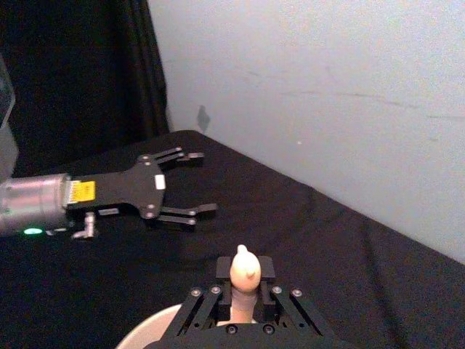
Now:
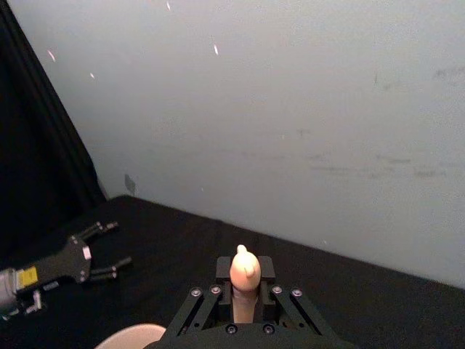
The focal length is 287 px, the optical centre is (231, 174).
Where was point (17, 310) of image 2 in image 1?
[63, 228]
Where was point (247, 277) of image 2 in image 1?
moved
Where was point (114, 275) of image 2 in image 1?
[191, 221]
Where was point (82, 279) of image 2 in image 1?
[149, 215]
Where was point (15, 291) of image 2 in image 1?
[66, 205]
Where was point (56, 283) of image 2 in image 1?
[115, 211]
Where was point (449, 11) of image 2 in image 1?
out of view
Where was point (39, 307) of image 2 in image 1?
[90, 234]
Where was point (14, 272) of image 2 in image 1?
[68, 181]
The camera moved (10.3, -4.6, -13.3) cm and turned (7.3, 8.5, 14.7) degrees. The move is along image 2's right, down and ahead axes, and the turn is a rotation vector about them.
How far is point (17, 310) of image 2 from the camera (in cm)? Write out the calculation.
In image 1: (63, 228)
Lens distortion: small
Corrected for the turn = (63, 228) rotated by (-7.3, -8.5, -14.7) degrees = (19, 329)
Disparity in y = 329 - 310 = 19 px
Pixels from centre = 329 - 174 = 155 px
Depth = (focal length * move down - pixels from centre * move ahead) / disparity = (287 * (-4.6) - 155 * (-13.3)) / 19 = (-1320.2 - (-2061.5)) / 19 = 741.3 / 19 = 39.0 cm
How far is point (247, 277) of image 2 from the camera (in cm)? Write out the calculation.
In image 1: it moved, so can't triangulate
Depth: about 14.0 cm
